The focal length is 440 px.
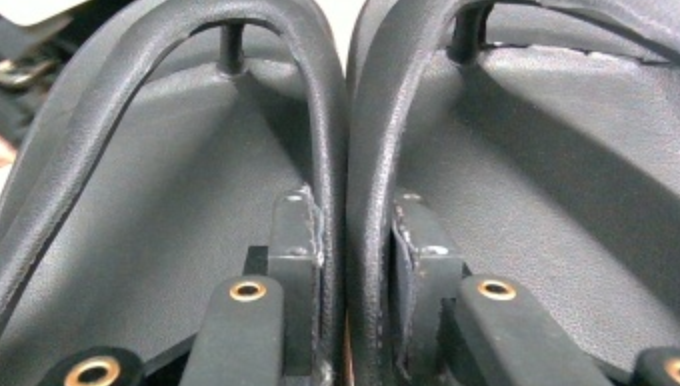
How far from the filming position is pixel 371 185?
8.9cm

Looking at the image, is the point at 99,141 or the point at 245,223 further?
the point at 245,223

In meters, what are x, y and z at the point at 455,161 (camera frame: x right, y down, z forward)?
(0.036, -0.010, 0.141)

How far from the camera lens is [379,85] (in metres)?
0.10

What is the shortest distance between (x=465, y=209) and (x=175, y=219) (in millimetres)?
91

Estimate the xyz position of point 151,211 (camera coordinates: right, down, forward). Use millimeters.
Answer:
(-64, 6, 142)

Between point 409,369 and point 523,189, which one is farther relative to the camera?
point 523,189

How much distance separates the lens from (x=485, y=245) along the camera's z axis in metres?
0.12

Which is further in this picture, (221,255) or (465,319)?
(221,255)

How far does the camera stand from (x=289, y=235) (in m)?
0.08

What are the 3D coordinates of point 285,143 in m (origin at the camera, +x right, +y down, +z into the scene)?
(-0.020, -0.018, 0.156)

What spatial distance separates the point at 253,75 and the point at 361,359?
0.12m

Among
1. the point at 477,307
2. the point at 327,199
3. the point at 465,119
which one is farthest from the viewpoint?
the point at 465,119

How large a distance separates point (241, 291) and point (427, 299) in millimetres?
32

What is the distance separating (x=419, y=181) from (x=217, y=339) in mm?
91

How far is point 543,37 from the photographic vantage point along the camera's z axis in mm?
170

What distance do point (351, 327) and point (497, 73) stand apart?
0.12 meters

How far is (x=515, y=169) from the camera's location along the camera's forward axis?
0.14 metres

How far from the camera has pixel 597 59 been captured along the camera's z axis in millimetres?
166

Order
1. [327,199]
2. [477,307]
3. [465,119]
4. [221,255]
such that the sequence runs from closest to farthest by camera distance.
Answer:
[477,307] < [327,199] < [221,255] < [465,119]

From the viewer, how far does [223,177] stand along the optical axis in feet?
0.49

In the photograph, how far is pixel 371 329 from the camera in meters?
0.08

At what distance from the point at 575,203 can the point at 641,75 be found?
2.55 inches
